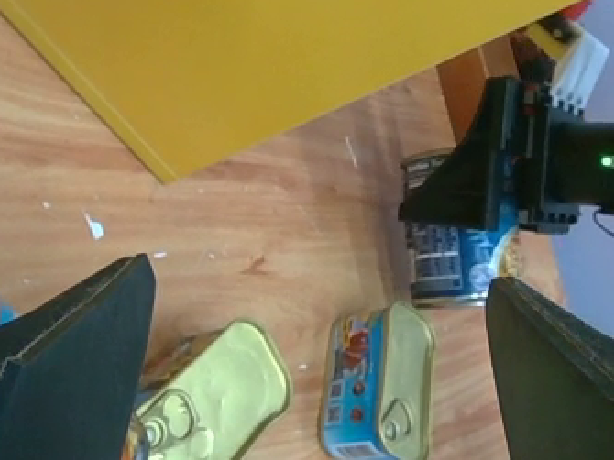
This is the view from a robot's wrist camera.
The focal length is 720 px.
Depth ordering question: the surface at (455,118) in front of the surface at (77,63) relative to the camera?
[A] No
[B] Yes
A
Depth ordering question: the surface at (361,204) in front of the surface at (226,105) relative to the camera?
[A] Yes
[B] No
B
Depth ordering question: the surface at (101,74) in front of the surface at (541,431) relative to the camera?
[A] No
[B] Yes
A
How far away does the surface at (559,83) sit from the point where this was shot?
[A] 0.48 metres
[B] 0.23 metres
A
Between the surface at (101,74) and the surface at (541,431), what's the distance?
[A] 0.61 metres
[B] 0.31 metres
B
